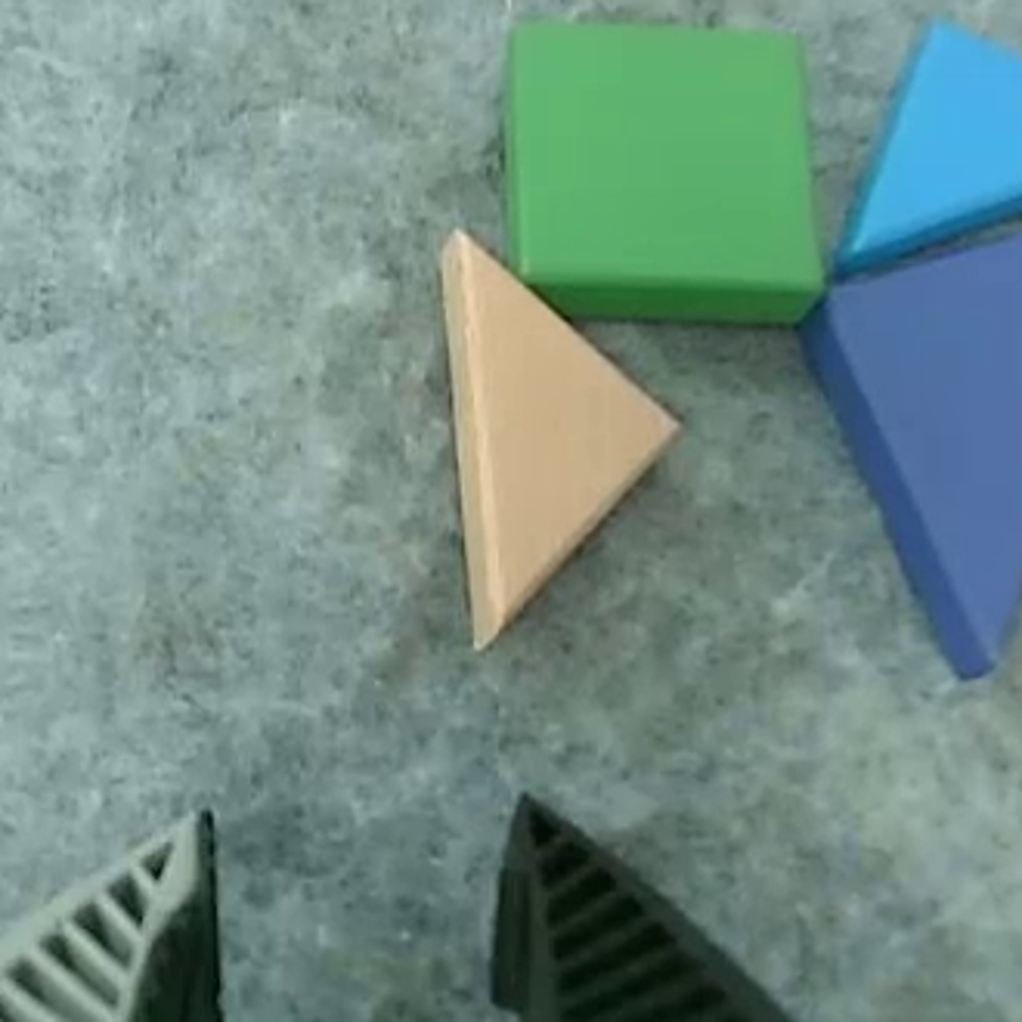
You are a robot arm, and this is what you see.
Query: If the light blue triangle at (989, 137) were pulled directly toward the green square, would it move to the right or left in the image?
Result: left
Query: If I stand where the camera is, which way do I move my hand to go from the light blue triangle at (989, 137) to the tan triangle at (555, 432), left or right?
Result: left
Query: If this photo were turned upside down, which would then appear lower in it: the tan triangle at (555, 432) or the green square?
Result: the green square
Query: If a scanner swept across the photo starting from its left edge, which would it reach first, the tan triangle at (555, 432) or the dark blue triangle at (955, 363)?
Result: the tan triangle
Query: If you stood opposite the camera facing the lens, which side is the dark blue triangle at (955, 363) on, left or right?
Result: left
